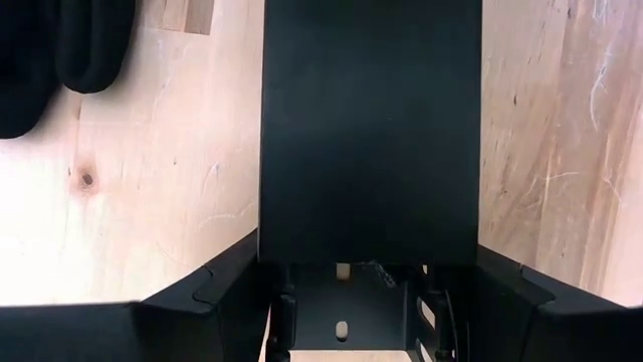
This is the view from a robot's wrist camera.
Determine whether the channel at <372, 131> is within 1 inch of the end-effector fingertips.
Nope
